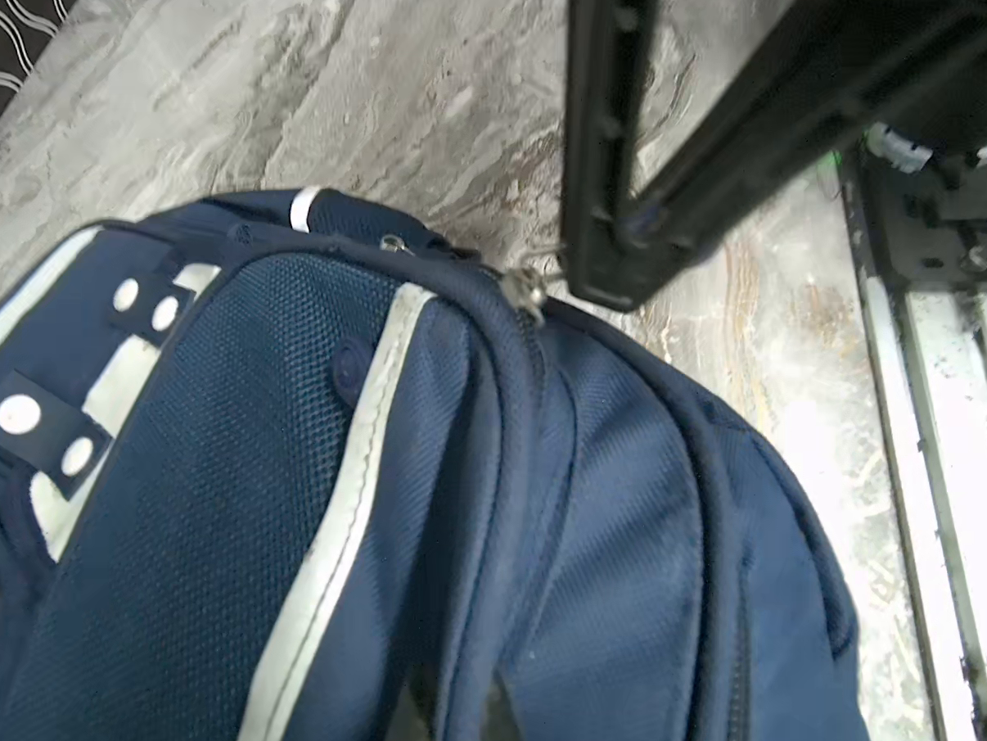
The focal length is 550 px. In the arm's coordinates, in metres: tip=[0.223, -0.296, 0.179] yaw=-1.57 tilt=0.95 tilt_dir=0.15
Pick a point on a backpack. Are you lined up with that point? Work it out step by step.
Backpack: at (331, 576)
Going straight down, the gripper lands at: (549, 675)
Offset right in the image ≈ -0.025 m
Offset up in the image ≈ 0.018 m
Image right, in the arm's axes = (cos(yaw), sin(yaw)) = (cos(-1.57), sin(-1.57)) = (0.001, -1.000)
Image up, in the arm's axes = (-sin(yaw), cos(yaw)) = (1.000, 0.001)
Move = offset right × image right + offset up × image up = -0.025 × (0.001, -1.000) + 0.018 × (1.000, 0.001) = (0.018, 0.025) m
Goal = tip + move = (0.223, -0.296) + (0.018, 0.025) = (0.241, -0.271) m
Distance to move = √(0.018² + 0.025²) = 0.031 m
Lined up (within 0.02 m)? 0.031 ≥ 0.02, so no
